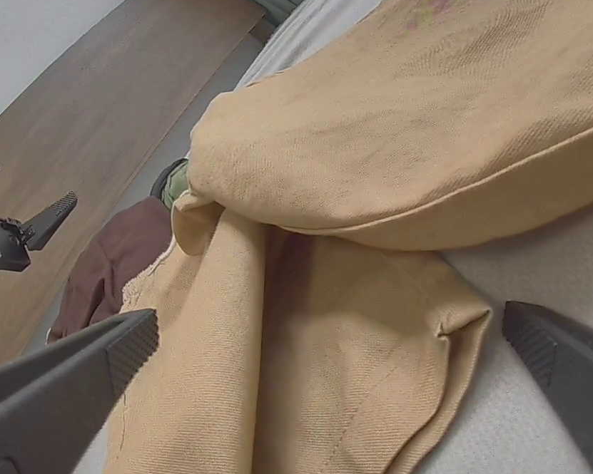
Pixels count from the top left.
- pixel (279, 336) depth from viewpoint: 14.5 centimeters.
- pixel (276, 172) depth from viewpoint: 12.6 centimeters.
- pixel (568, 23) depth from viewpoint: 7.3 centimeters.
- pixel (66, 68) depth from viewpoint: 87.6 centimeters.
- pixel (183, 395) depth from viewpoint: 11.7 centimeters.
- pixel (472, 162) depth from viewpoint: 7.3 centimeters.
